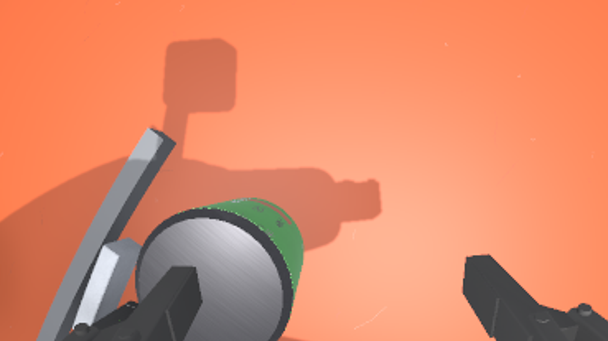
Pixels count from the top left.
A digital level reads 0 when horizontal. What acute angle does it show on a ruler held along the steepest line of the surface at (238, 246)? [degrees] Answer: 0
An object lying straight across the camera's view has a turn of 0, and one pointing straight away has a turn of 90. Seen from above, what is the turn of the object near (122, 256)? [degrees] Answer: 61
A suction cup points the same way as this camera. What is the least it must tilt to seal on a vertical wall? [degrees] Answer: 87
